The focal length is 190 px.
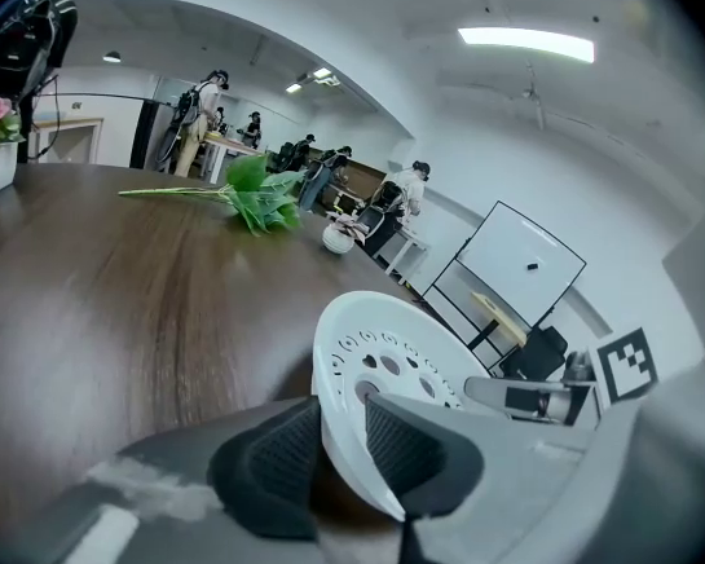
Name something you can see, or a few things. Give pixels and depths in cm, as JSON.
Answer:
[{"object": "tray", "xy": [396, 360], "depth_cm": 19.5}]

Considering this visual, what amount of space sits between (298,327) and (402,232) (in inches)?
101.25

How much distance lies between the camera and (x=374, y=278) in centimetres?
37.5

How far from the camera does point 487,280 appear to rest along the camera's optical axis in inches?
80.11

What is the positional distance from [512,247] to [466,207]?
0.844 m

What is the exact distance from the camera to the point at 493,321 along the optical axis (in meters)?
1.593

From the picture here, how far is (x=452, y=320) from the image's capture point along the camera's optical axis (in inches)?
96.83

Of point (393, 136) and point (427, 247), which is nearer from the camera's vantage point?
point (427, 247)

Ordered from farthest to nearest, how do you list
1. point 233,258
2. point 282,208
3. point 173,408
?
point 282,208 > point 233,258 > point 173,408

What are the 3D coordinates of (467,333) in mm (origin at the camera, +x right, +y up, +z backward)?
(1494, -636, -2296)

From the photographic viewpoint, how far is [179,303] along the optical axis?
117mm

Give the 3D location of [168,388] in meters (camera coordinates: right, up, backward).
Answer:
(-0.101, -0.057, -0.072)

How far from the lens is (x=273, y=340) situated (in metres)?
0.143

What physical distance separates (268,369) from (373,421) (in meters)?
0.079

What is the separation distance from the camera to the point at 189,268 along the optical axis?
0.491ft

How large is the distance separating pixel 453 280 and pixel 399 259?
77.1 centimetres

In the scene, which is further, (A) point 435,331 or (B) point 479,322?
(B) point 479,322

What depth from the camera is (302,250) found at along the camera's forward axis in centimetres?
30.8
